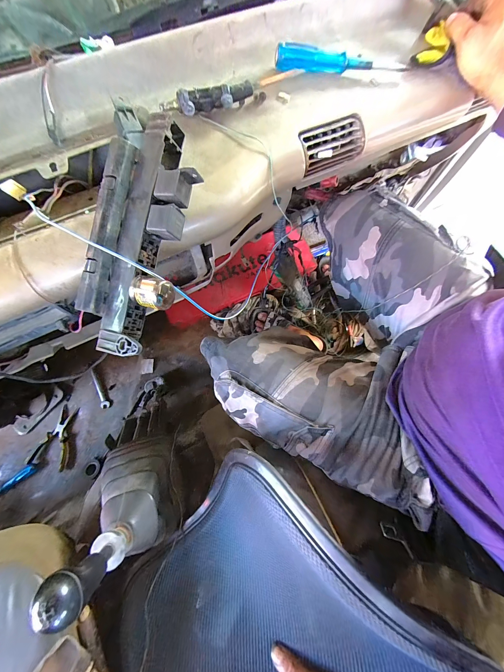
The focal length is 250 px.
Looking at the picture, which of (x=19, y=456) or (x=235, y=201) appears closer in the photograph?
(x=235, y=201)

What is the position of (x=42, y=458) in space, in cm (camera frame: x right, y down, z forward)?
(-63.1, 37.0, 75.7)

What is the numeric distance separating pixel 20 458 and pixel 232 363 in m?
0.82

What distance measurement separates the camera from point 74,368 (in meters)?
0.81

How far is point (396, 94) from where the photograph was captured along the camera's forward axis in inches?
15.15

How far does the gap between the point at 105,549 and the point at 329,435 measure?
0.34 metres

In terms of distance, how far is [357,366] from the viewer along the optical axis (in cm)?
44.2

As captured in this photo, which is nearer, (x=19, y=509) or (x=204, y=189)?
(x=204, y=189)

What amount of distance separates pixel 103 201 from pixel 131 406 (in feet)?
2.21

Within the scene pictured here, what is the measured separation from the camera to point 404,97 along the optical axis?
0.39 metres

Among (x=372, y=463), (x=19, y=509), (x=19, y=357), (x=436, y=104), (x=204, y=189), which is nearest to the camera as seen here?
(x=204, y=189)

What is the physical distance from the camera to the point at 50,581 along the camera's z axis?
24.4 centimetres

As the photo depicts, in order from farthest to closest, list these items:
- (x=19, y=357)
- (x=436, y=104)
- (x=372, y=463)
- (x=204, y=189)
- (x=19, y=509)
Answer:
(x=19, y=509)
(x=19, y=357)
(x=436, y=104)
(x=372, y=463)
(x=204, y=189)

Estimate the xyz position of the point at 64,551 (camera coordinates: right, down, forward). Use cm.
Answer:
(-31.0, 35.7, 41.6)

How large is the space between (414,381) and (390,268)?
0.670 feet

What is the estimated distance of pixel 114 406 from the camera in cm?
80.5

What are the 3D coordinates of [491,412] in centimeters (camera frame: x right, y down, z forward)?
(22.6, 7.2, 23.7)

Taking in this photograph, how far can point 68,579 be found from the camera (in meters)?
0.25

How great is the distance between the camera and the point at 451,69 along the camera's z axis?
384mm

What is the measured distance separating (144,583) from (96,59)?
760 mm

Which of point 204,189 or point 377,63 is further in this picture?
point 377,63

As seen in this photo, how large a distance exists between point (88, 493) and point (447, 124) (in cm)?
103.5

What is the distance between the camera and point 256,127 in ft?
1.11
